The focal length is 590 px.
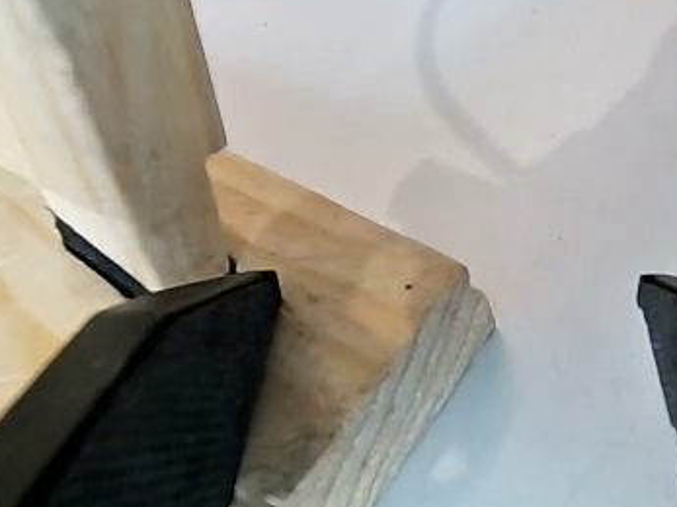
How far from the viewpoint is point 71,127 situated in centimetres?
7.8

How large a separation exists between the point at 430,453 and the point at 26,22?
0.317 ft

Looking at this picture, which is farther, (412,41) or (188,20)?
(412,41)

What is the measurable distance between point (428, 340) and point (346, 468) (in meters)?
0.025

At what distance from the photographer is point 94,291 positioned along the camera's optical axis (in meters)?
0.119

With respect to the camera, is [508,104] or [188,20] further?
[508,104]

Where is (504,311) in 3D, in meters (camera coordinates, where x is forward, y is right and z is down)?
(0.129, 0.037, 0.013)

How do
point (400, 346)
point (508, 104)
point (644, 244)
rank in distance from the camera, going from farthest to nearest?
point (508, 104) > point (644, 244) > point (400, 346)

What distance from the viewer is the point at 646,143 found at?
138mm

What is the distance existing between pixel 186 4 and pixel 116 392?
48mm

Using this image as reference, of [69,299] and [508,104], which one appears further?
[508,104]

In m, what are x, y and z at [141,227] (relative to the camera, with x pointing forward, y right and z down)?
(0.092, -0.027, -0.004)

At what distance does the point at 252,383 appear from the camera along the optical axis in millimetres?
97

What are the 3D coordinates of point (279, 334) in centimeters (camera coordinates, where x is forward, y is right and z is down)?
(10.8, -1.0, 1.4)

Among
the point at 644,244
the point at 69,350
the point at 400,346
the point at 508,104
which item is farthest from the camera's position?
the point at 508,104

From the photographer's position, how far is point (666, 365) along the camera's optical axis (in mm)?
82

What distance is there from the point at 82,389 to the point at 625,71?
14.8 cm

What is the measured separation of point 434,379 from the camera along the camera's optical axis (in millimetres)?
114

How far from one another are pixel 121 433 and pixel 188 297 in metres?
0.021

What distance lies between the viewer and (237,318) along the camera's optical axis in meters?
0.088

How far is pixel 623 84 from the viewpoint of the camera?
5.84 inches

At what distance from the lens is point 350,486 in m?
0.102

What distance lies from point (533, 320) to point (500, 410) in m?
0.021
